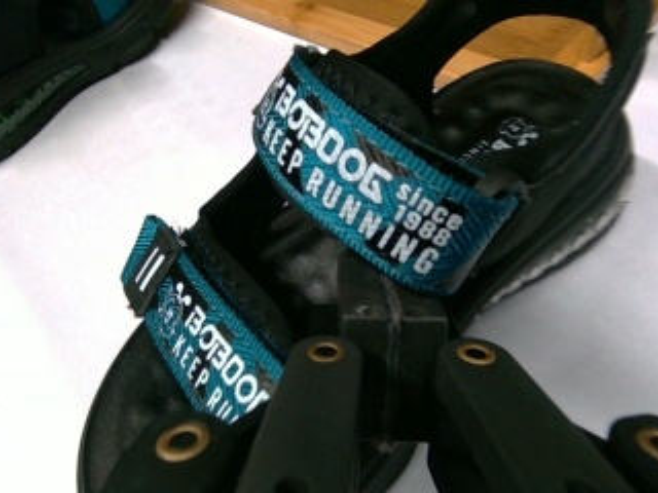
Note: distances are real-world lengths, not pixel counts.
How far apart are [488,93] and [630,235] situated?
69 mm

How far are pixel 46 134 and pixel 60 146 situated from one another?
0.021 meters

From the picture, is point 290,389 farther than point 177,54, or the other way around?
point 177,54

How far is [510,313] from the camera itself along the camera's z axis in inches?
5.55

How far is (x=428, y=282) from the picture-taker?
80 mm

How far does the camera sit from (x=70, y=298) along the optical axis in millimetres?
185

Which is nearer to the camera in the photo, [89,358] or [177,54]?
[89,358]

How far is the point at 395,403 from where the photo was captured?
0.078 metres

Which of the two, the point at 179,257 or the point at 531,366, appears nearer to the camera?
the point at 179,257

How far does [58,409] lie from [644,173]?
0.224m

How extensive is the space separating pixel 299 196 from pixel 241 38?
22.8 centimetres

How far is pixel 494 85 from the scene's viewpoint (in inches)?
5.10

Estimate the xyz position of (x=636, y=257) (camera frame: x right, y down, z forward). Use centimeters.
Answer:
(9.8, 0.4, 14.2)

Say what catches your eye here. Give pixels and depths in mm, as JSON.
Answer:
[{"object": "big teal strap", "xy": [377, 196], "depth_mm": 78}]

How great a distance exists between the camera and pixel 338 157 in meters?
0.079

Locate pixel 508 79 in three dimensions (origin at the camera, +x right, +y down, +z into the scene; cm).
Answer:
(5.2, -4.8, 12.9)

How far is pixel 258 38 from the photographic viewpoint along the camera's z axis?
26.9 cm

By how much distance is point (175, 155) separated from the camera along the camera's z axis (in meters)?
0.223
